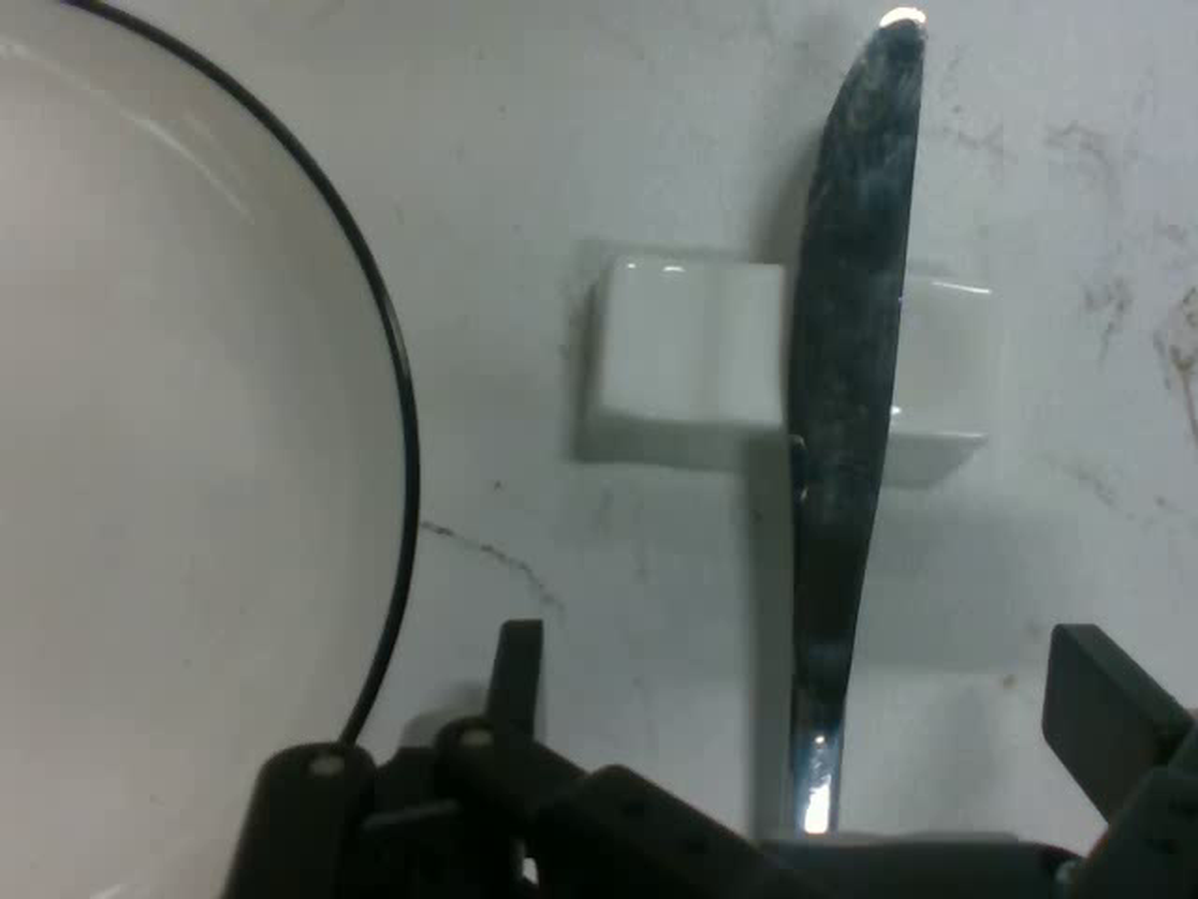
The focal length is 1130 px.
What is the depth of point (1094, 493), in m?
0.21
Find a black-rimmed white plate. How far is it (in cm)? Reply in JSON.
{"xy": [169, 469], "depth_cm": 20.7}
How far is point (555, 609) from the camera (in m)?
0.21
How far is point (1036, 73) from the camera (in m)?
0.22
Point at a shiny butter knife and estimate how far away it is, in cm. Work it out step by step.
Position in the image: (847, 411)
Endpoints: (788, 415), (889, 424)
Apparent size = √((889 − 788)² + (424 − 415)²) = 101 px
True size ≈ 1.7 cm
Distance = focal length × true size / apparent size = 1130 × 1.7 / 101 = 19.0 cm
